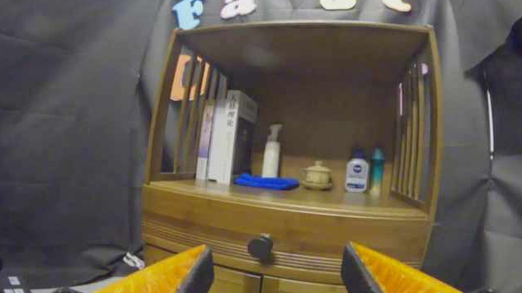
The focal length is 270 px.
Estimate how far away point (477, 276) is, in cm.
66.2
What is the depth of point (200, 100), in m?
0.703
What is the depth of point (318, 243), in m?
0.400
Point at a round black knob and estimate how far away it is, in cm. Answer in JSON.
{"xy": [260, 246], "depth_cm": 38.2}
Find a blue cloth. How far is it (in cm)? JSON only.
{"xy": [249, 180], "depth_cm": 66.0}
